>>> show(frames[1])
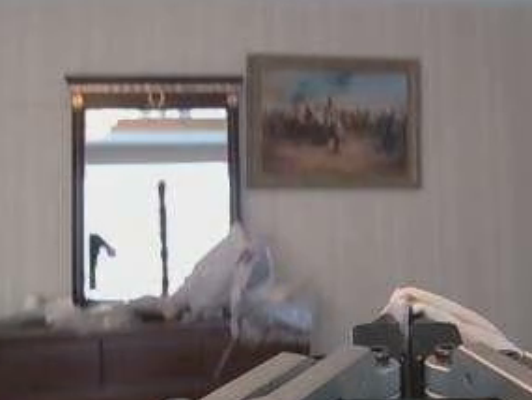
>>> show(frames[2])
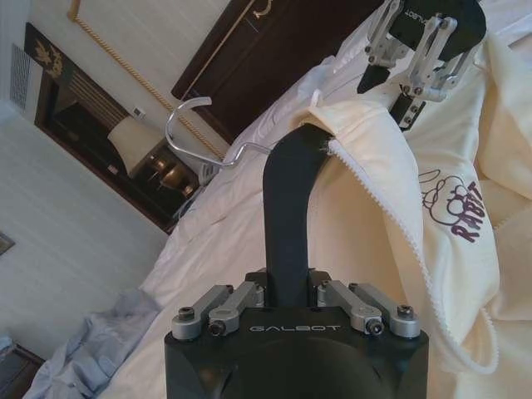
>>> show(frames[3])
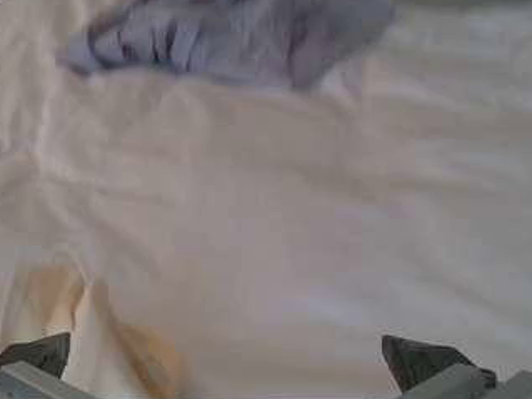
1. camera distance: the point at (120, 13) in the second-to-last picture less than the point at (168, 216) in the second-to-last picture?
yes
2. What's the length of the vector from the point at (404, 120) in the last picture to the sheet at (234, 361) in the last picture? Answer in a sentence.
The actual distance between the point at (404, 120) in the last picture and the sheet at (234, 361) in the last picture is close to 0.52 m.
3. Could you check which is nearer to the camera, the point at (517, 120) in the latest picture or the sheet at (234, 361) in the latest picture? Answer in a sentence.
Between the point at (517, 120) in the latest picture and the sheet at (234, 361) in the latest picture, the one more in the foreground is the sheet at (234, 361) in the latest picture.
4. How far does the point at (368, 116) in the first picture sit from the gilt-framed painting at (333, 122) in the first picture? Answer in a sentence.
Measured point to point, the gilt-framed painting at (333, 122) in the first picture and the point at (368, 116) in the first picture are 0.17 m apart.
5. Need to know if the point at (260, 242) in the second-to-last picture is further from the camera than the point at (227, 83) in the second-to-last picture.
no
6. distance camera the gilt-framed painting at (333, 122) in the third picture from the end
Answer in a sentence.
The depth of the gilt-framed painting at (333, 122) in the third picture from the end is 3.33 m.
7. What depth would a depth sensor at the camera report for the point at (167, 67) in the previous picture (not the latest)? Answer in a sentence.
Looking through the camera, the point at (167, 67) in the previous picture (not the latest) is about 2.11 m away.
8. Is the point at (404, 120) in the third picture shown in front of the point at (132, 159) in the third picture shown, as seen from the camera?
no
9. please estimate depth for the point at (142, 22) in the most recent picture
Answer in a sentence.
The point at (142, 22) in the most recent picture is at a depth of 1.00 m.
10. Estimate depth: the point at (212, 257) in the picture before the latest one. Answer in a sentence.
The point at (212, 257) in the picture before the latest one is at a depth of 0.82 m.
